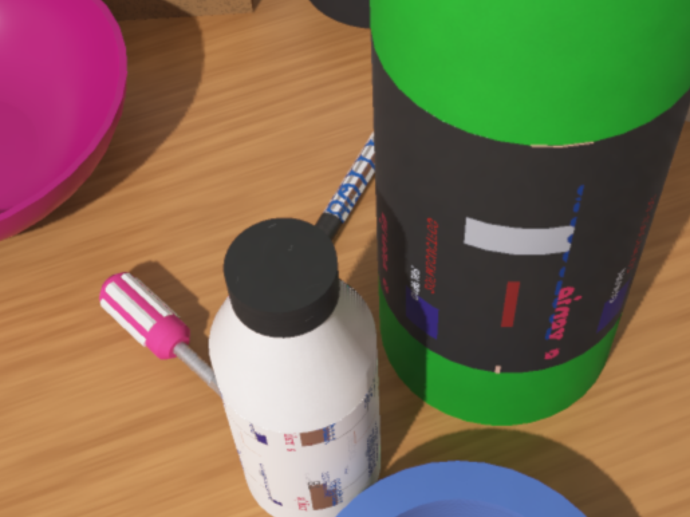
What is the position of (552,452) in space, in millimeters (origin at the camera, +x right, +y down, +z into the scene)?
(73, 69, 385)

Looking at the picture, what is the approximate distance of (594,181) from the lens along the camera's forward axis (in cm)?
27.8

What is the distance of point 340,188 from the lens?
44.4 centimetres

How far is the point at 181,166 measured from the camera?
0.466 meters

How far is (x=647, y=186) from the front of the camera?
296 millimetres

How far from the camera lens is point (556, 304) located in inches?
12.80

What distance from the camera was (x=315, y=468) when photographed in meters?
0.333

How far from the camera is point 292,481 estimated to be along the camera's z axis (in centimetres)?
34.1

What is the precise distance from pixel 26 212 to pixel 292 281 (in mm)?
164

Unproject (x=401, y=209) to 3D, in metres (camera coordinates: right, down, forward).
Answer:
(0.016, -0.014, 0.317)

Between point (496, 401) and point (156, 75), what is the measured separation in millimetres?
227

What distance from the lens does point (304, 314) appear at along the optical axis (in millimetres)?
278
